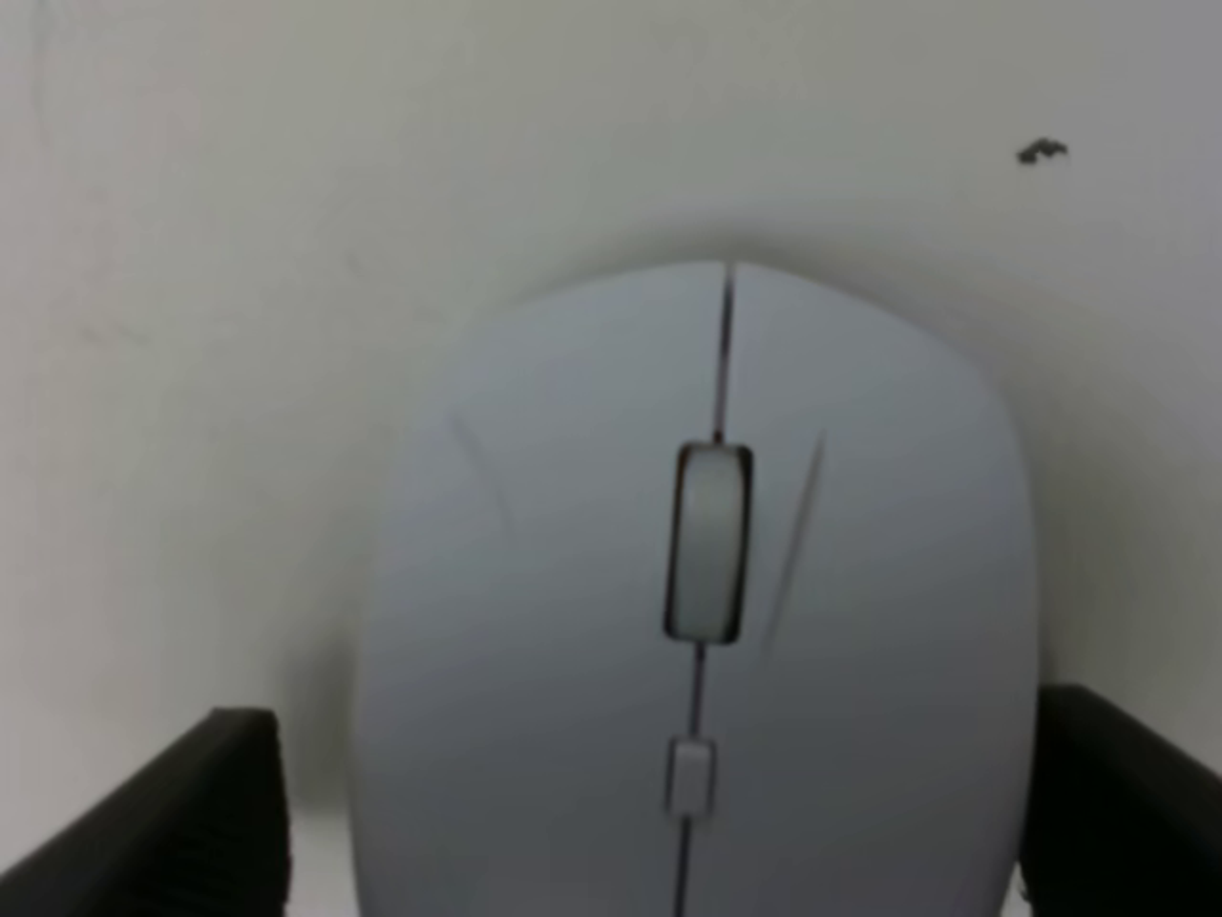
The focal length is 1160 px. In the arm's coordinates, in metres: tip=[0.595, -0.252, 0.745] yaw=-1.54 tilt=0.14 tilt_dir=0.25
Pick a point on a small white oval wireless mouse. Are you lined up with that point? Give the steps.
Small white oval wireless mouse: pixel (697, 612)
Spot straight below the gripper: (639, 750)
Offset right in the image ≈ 0.005 m
Offset up in the image ≈ 0.023 m
Image right, in the arm's axes = (cos(yaw), sin(yaw)) = (cos(-1.54), sin(-1.54)) = (0.031, -1.000)
Image up, in the arm's axes = (-sin(yaw), cos(yaw)) = (1.000, 0.031)
Move = offset right · image right + offset up · image up = 0.005 · (0.031, -1.000) + 0.023 · (1.000, 0.031) = (0.023, -0.004) m
New position = tip + move = (0.595, -0.252) + (0.023, -0.004) = (0.618, -0.256) m
Distance to move = √(0.023² + (-0.004)²) = 0.023 m
Lined up (within 0.02 m)? 0.023 ≥ 0.02, so no
